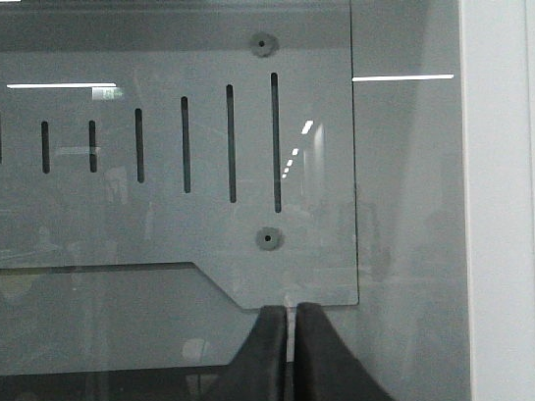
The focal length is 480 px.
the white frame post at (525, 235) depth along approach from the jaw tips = 19.6 centimetres
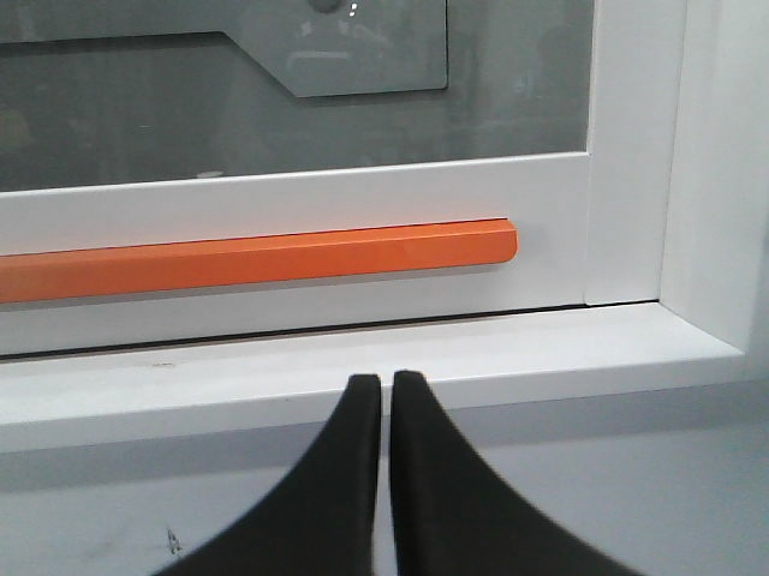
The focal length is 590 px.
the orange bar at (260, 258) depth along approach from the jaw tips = 23.2 centimetres
